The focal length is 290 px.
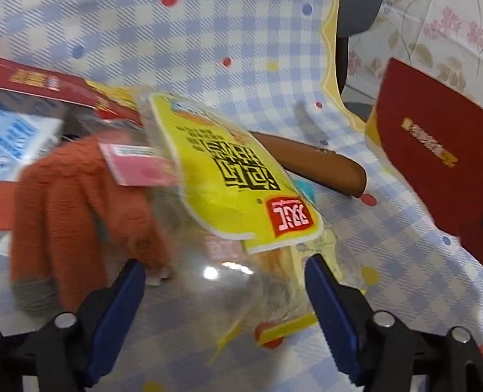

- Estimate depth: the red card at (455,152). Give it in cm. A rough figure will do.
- About 13 cm
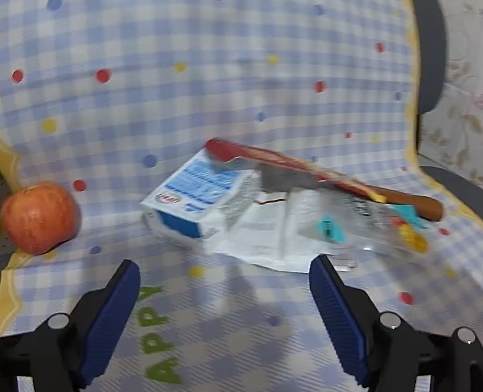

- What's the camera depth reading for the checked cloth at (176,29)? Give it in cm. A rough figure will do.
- About 23 cm
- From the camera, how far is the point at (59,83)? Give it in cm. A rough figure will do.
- About 20 cm
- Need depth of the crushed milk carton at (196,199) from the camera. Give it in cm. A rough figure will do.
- About 24 cm
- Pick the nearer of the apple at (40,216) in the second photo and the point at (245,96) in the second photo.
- The apple at (40,216) in the second photo
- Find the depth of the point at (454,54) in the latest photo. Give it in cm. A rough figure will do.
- About 44 cm
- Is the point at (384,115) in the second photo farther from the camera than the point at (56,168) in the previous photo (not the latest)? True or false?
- True
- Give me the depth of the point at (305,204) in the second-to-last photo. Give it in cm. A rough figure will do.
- About 16 cm
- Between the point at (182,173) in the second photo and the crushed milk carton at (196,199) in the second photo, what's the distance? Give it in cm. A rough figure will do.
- About 4 cm
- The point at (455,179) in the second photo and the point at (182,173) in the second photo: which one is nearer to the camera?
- The point at (182,173) in the second photo
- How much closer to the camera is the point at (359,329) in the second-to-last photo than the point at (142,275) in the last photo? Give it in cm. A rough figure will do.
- 15 cm
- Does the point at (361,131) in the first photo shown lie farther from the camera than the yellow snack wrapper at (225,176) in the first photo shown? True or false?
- True
